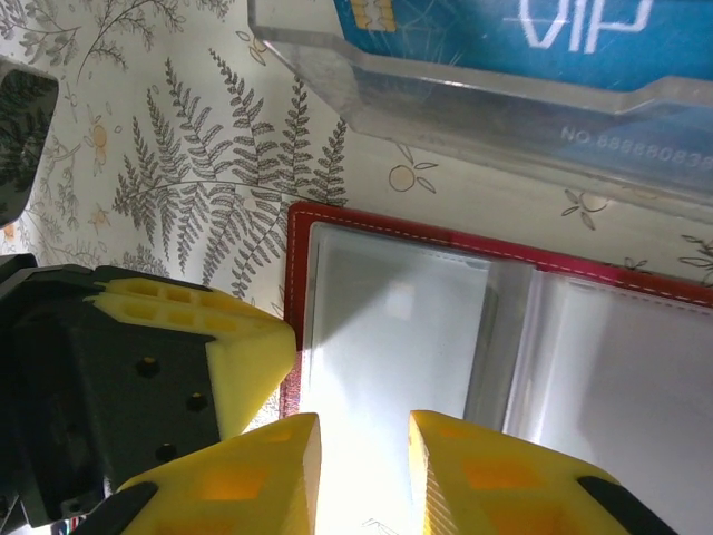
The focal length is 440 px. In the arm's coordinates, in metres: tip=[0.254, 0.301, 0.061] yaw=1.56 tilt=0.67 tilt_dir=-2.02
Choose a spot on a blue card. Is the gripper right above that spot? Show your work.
Blue card: pixel (501, 27)
Going straight down, the gripper lands at: (440, 374)
Error right in the image ≈ 0.021 m
Error up in the image ≈ 0.081 m
Image right, in the arm's axes = (cos(yaw), sin(yaw)) = (cos(1.56), sin(1.56)) = (0.011, 1.000)
Image up, in the arm's axes = (-sin(yaw), cos(yaw)) = (-1.000, 0.011)
Move = error right * image right + error up * image up = 0.021 * (0.011, 1.000) + 0.081 * (-1.000, 0.011) = (-0.081, 0.022) m
Target = tip + move = (0.254, 0.301) + (-0.081, 0.022) = (0.173, 0.323) m
Length of the move = sqrt((-0.081)^2 + 0.022^2) = 0.084 m
Lined up (within 0.02 m)? 0.084 >= 0.02, so no
